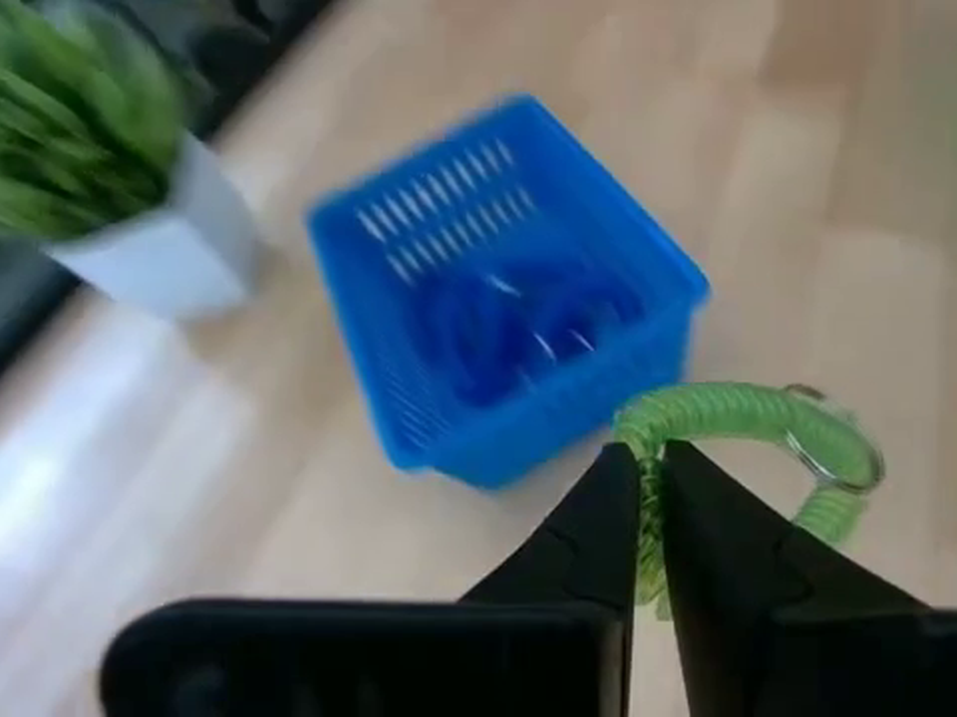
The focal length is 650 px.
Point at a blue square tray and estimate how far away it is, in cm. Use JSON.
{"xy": [503, 299], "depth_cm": 27.3}
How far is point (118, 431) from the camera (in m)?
0.34
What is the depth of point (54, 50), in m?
0.28
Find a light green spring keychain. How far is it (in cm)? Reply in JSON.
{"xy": [742, 431], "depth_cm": 12.4}
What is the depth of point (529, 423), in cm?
22.1
